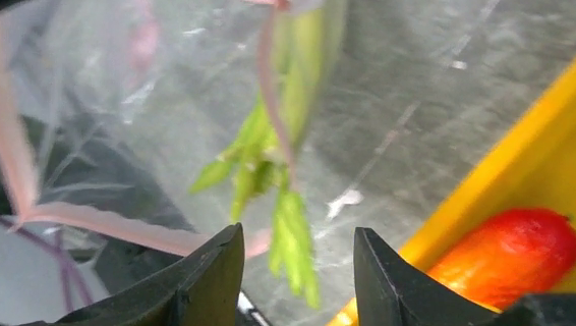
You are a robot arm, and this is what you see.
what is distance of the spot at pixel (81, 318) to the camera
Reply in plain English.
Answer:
In camera coordinates, the spot at pixel (81, 318) has a depth of 2.9 in.
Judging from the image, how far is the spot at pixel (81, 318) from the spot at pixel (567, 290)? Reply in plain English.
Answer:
The distance from the spot at pixel (81, 318) to the spot at pixel (567, 290) is 10.9 in.
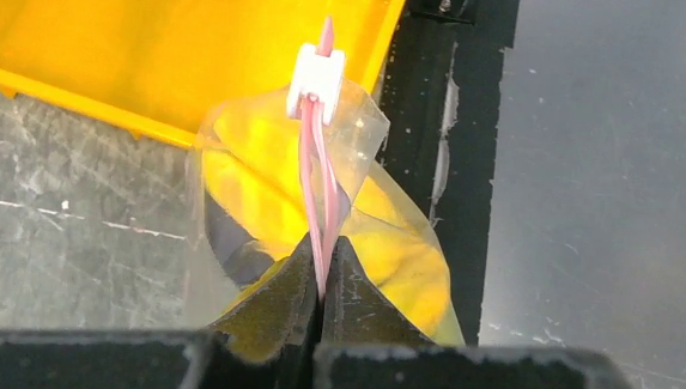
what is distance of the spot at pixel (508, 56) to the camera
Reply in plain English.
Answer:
In camera coordinates, the spot at pixel (508, 56) has a depth of 20.5 in.
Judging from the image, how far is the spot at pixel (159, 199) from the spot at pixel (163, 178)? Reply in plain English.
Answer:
The distance from the spot at pixel (159, 199) to the spot at pixel (163, 178) is 0.8 in.
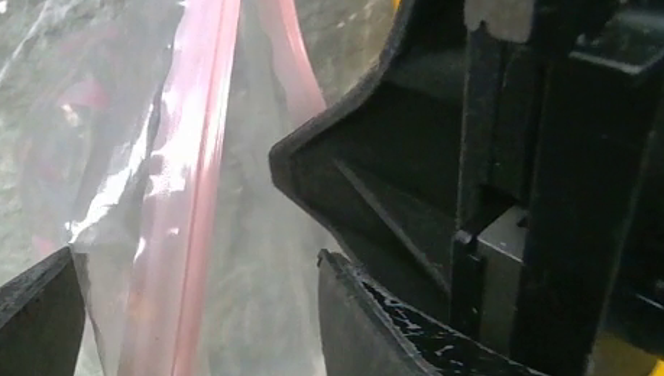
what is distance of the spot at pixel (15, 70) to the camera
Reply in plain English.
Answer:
In camera coordinates, the spot at pixel (15, 70) has a depth of 17.0 in.
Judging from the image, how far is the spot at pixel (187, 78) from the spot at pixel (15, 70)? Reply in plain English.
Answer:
The distance from the spot at pixel (187, 78) to the spot at pixel (15, 70) is 14.5 in.
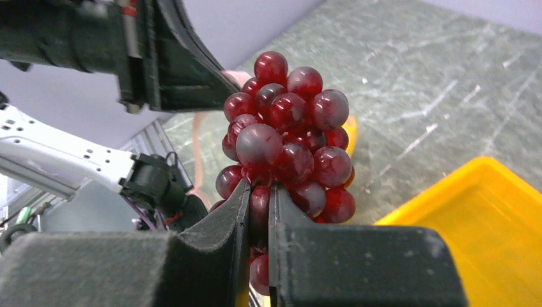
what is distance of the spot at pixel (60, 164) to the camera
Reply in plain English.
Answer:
In camera coordinates, the spot at pixel (60, 164) has a depth of 16.8 in.
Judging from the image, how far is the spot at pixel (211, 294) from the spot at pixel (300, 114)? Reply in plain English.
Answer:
The distance from the spot at pixel (211, 294) to the spot at pixel (300, 114) is 4.0 in.
